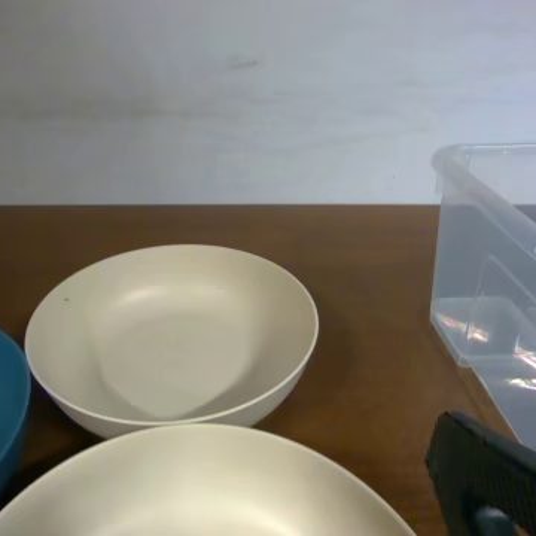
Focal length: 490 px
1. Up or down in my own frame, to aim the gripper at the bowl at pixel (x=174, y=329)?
down
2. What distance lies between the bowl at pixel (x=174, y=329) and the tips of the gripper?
approx. 30.6 centimetres
